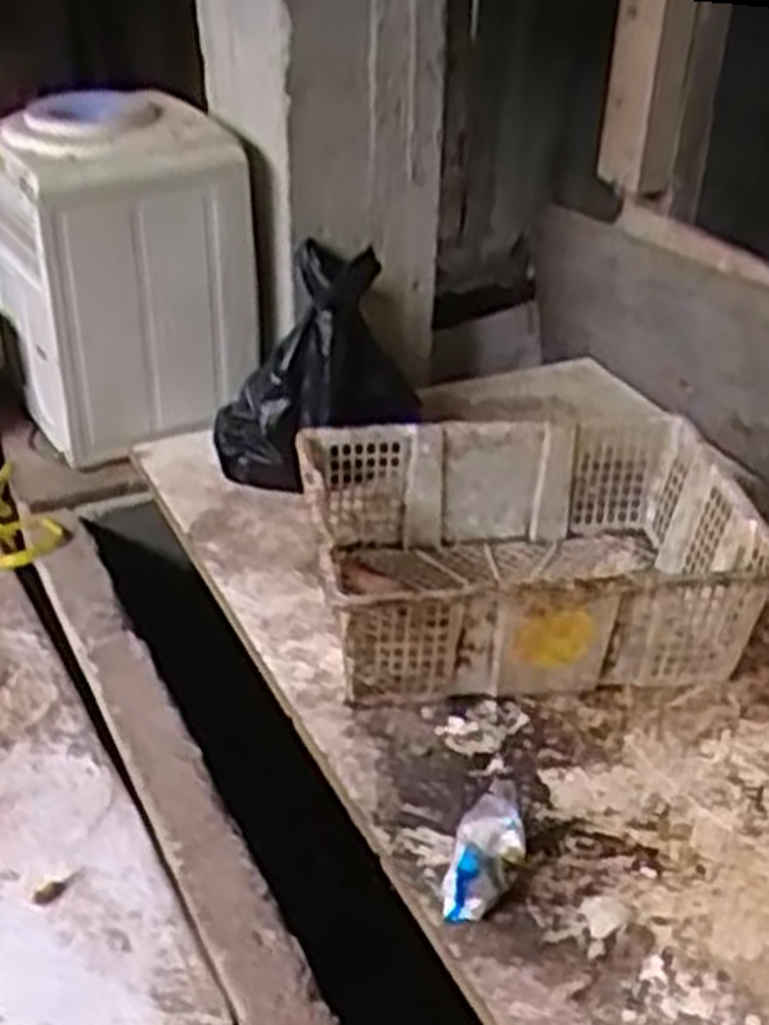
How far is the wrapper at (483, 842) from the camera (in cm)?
107.3
